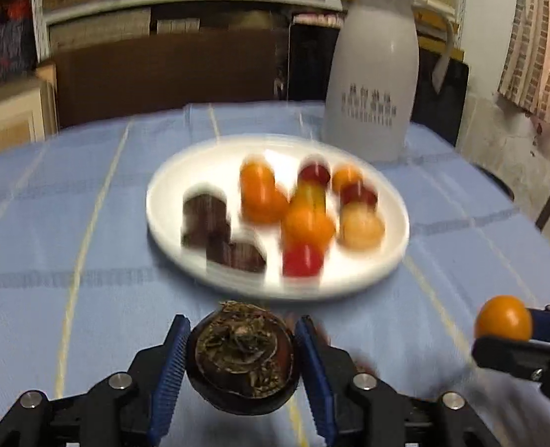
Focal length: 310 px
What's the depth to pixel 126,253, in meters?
Roughly 0.26 meters
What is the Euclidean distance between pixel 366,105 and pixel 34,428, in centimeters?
Roughly 46 centimeters
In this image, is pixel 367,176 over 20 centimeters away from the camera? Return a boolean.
True
